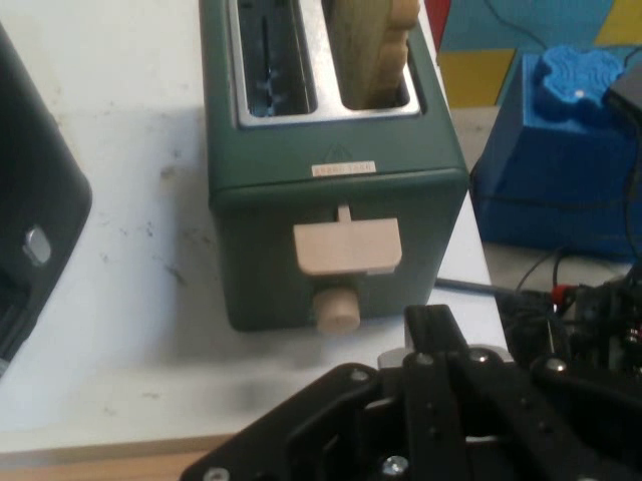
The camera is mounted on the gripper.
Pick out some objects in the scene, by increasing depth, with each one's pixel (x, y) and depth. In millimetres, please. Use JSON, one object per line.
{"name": "green toaster", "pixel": [329, 215], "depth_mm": 296}
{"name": "wooden toast slice", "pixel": [368, 38], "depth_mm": 329}
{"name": "blue plastic box", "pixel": [553, 170], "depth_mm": 927}

